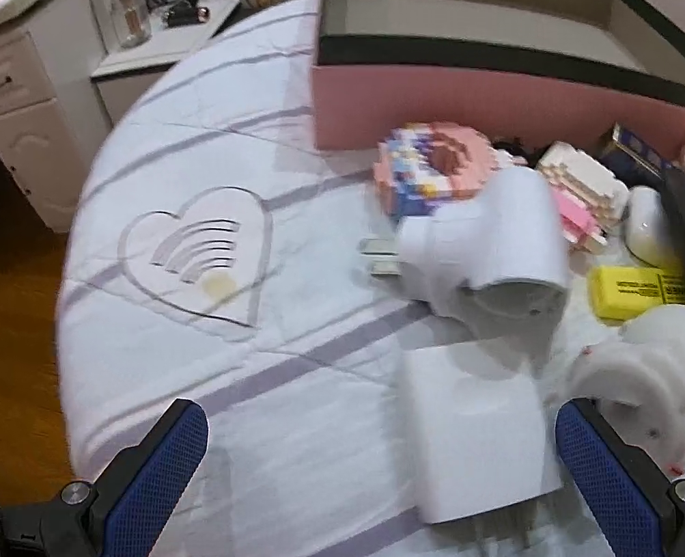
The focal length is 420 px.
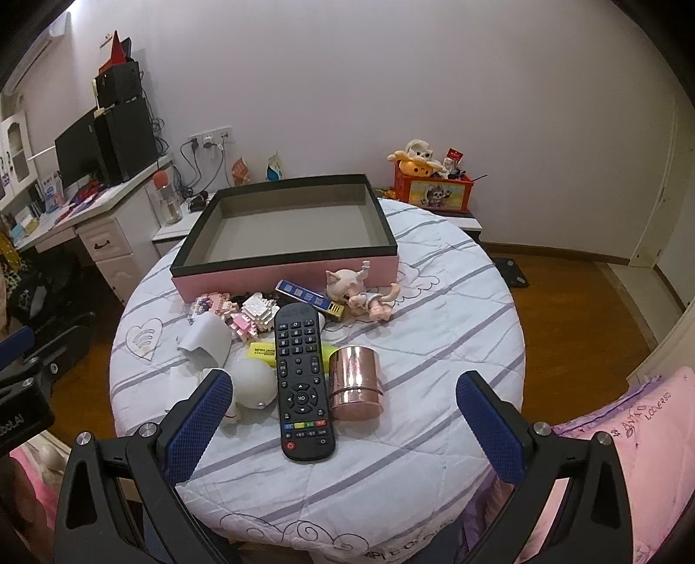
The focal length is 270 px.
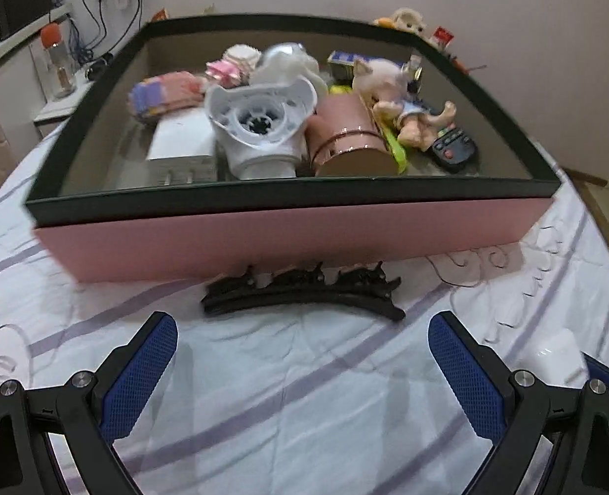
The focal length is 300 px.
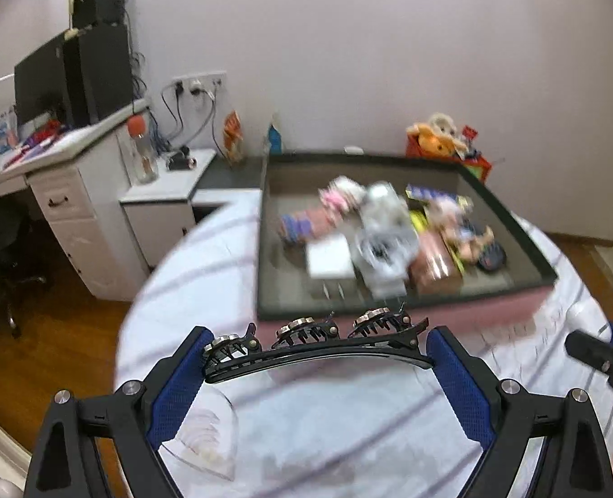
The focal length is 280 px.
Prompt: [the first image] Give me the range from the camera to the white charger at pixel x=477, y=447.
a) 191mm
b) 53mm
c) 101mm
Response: c) 101mm

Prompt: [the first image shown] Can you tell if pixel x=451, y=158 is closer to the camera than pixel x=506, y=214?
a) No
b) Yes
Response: a) No

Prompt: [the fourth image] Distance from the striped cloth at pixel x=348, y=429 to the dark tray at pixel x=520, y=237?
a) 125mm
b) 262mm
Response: b) 262mm

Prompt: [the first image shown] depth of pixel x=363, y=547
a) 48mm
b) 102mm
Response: b) 102mm

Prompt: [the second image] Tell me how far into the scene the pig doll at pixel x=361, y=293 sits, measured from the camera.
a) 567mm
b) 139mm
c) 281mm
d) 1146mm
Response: c) 281mm

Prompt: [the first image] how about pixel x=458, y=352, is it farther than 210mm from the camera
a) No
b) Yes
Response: a) No

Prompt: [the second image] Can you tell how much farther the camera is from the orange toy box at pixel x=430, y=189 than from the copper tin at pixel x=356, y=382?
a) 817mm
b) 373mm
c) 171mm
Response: a) 817mm

